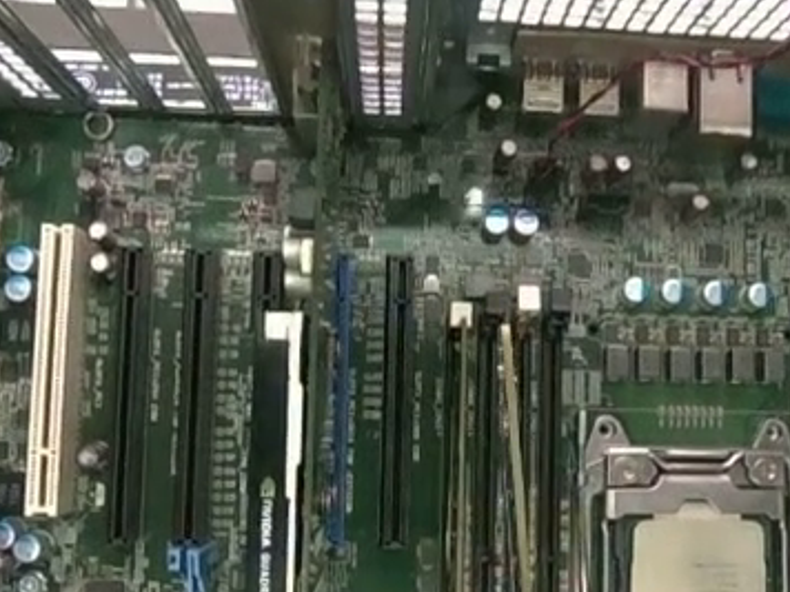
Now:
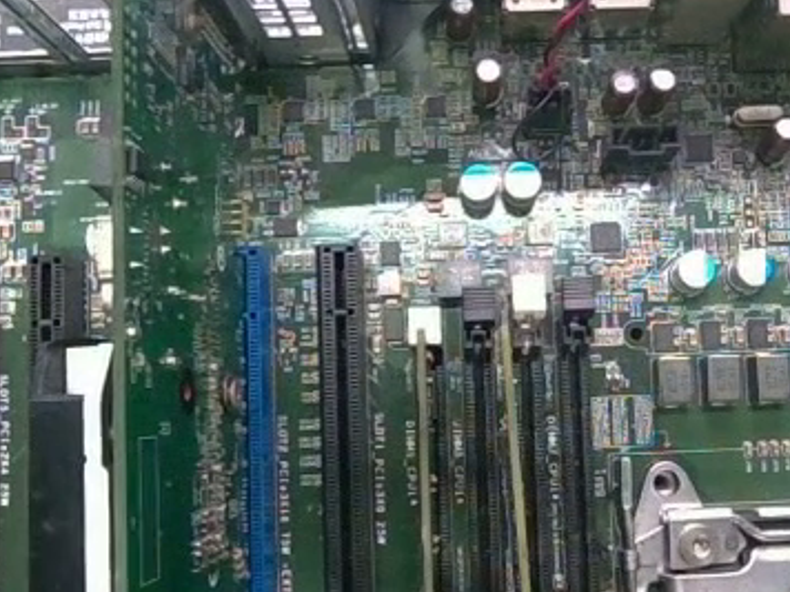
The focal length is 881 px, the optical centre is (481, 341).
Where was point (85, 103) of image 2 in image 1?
[224, 142]
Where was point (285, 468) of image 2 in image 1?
[352, 405]
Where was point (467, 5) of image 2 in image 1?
[497, 102]
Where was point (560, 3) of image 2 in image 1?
[560, 108]
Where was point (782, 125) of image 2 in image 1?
[698, 199]
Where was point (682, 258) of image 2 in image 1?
[627, 281]
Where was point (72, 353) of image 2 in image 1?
[270, 316]
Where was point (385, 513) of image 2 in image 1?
[419, 439]
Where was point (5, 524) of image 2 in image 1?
[153, 433]
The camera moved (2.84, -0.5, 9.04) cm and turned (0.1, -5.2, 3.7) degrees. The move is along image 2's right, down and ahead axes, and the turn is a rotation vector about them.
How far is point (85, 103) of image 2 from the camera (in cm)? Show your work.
Same point in image 1: (224, 142)
Lens distortion: small
Without the rotation = (224, 142) rotated by (-0.1, 5.2, -3.7) degrees = (297, 162)
Shift in x = 297 − 85 = 212 px
Pixels from centre = 297 − 481 = -184 px
Depth = (focal length × move right − pixels from centre × move ahead) / shift = (881 × 2.84 − (-184) × 9.04) / 212 = (2502.04 − (-1663.36)) / 212 = 4165.4 / 212 = 19.6 cm
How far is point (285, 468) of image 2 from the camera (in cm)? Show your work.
Same point in image 1: (352, 405)
Lens distortion: small
Without the rotation = (352, 405) rotated by (-0.1, 5.2, -3.7) degrees = (437, 412)
Shift in x = 437 − 285 = 152 px
Pixels from centre = 437 − 481 = -44 px
Depth = (focal length × move right − pixels from centre × move ahead) / shift = (881 × 2.84 − (-44) × 9.04) / 152 = (2502.04 − (-397.76)) / 152 = 2899.8 / 152 = 19.1 cm
